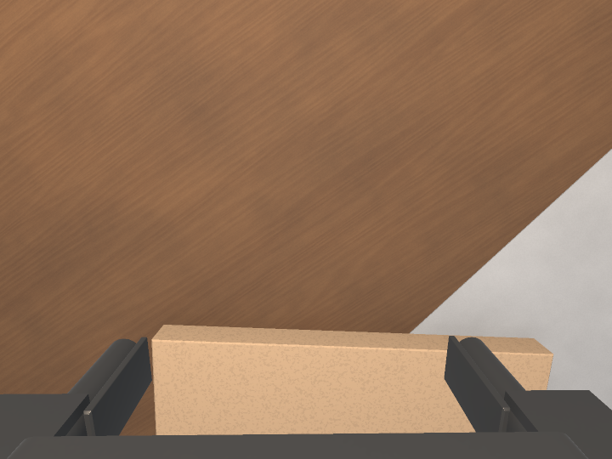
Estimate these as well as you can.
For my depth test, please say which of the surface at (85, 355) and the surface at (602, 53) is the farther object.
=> the surface at (85, 355)
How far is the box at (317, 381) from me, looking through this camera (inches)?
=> 8.5 in
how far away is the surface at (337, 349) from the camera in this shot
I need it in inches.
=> 8.4 in
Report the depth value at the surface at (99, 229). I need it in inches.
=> 8.6 in
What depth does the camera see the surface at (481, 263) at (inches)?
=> 8.8 in
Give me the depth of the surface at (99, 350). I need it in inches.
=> 9.3 in
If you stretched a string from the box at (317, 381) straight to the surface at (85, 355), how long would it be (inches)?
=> 5.9 in
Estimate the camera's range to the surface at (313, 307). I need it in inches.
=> 9.1 in
